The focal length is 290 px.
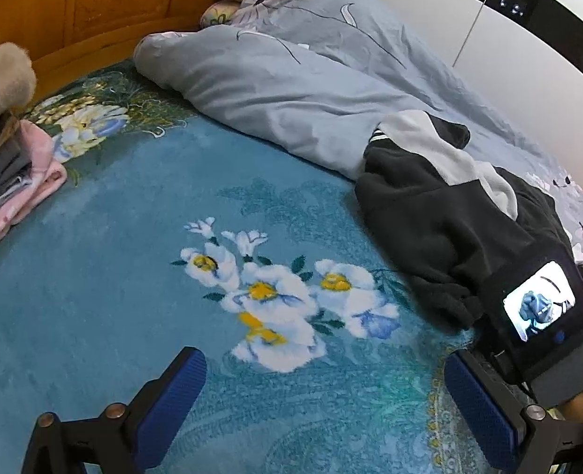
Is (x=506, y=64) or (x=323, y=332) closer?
(x=323, y=332)

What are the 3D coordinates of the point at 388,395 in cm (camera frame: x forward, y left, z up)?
(21.1, -8.2, -13.6)

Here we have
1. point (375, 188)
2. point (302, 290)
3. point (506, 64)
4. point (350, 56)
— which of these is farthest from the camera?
point (506, 64)

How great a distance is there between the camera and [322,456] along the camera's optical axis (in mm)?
171

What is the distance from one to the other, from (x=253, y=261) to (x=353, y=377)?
0.484ft

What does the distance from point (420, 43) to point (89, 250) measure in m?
0.915

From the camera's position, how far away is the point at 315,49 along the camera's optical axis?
643mm

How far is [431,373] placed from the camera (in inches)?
8.98

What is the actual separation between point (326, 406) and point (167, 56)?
2.015ft

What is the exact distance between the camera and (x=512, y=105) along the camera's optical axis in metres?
1.050

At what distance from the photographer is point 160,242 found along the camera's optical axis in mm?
285

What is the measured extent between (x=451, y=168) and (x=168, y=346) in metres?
0.385

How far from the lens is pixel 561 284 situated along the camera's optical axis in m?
0.138

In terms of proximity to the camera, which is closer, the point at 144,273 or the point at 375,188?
the point at 144,273

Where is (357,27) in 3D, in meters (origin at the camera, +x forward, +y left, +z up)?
(0.616, -0.157, 0.571)

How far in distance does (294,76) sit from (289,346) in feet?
1.354

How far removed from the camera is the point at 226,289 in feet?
0.861

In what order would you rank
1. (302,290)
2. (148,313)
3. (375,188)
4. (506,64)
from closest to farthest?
(148,313) < (302,290) < (375,188) < (506,64)

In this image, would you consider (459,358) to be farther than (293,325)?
No

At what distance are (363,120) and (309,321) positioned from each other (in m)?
0.351

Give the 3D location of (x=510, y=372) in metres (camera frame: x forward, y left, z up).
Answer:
(0.169, -0.181, -0.110)

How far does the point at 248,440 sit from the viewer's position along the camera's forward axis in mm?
174

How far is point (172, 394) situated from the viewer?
0.081 metres
